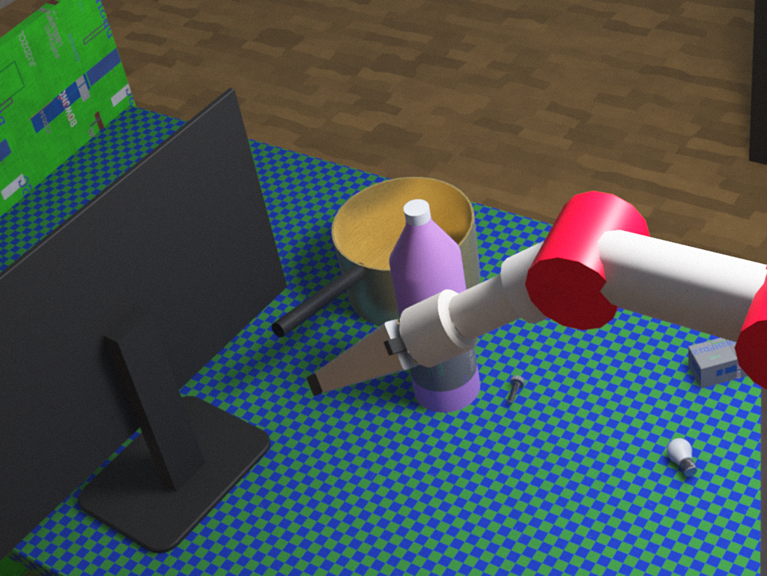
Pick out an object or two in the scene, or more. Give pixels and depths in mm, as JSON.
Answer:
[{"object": "bottle", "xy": [419, 279], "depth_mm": 1639}, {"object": "bolt", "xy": [516, 385], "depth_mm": 1793}]

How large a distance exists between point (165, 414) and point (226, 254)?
0.693 ft

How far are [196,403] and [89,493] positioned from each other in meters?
0.19

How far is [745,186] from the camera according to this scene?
10.039 feet

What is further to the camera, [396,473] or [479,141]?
[479,141]

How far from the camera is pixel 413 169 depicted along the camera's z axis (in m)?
3.28

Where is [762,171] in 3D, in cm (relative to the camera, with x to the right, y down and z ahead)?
(85.0, -26.2, 308.9)

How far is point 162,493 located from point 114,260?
1.148 ft

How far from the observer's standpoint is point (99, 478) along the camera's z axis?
5.864 feet

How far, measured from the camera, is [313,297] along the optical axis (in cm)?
179.9

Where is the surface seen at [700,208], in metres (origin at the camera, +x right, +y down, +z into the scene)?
(0.698, -0.174, 3.027)

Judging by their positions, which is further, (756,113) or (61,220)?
(756,113)

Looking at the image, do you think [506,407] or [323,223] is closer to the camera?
[506,407]

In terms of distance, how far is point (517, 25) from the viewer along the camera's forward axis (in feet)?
12.07

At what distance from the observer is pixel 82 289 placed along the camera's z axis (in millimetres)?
1535

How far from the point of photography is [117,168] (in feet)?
7.57

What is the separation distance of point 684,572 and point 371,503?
388 millimetres

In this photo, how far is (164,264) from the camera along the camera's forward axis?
1631 millimetres
